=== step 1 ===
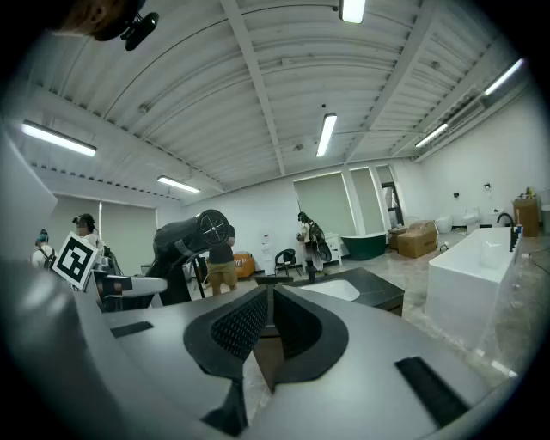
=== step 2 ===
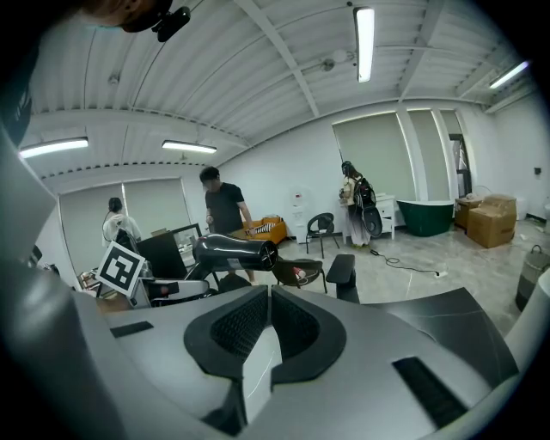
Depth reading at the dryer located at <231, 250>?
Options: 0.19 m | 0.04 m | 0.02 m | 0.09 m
0.19 m
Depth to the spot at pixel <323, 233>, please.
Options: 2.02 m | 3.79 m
2.02 m
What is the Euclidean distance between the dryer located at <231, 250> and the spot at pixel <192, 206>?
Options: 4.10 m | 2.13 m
4.10 m
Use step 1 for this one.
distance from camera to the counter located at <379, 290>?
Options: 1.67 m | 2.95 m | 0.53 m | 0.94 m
0.53 m
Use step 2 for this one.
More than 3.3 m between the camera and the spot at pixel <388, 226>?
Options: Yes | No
No
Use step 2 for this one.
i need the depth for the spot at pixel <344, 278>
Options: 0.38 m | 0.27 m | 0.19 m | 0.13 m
0.19 m
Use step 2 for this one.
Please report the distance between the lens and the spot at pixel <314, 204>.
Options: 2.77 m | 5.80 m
2.77 m
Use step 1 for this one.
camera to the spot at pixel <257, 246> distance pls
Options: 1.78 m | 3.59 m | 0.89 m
3.59 m
